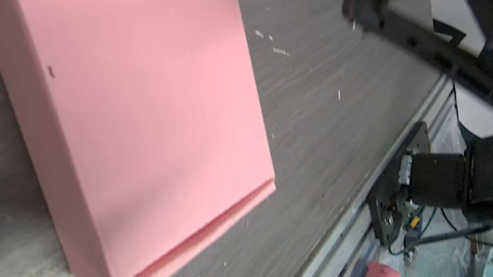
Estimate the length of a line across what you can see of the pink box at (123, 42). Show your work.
True span ≈ 10.6 cm
Endpoints: (6, 84), (237, 3)
Span in the image = √((237 − 6)² + (84 − 3)²) = 245 px
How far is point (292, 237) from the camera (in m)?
0.278
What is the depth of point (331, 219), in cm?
32.4
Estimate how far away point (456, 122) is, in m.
0.653
